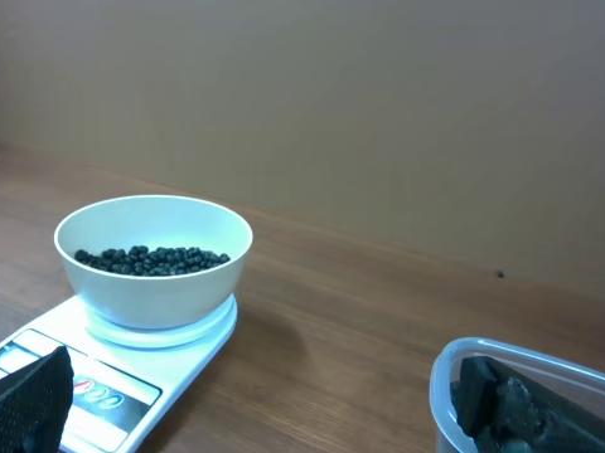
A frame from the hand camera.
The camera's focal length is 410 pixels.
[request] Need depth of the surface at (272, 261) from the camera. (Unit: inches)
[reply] Around 21.3 inches
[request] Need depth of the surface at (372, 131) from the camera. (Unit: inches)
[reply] Around 23.2 inches
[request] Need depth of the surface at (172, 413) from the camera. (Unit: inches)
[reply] Around 11.9 inches
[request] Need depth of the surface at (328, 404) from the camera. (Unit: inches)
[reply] Around 13.2 inches
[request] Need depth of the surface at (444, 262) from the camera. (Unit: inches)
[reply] Around 23.9 inches
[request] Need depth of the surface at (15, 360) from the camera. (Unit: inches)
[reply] Around 11.7 inches
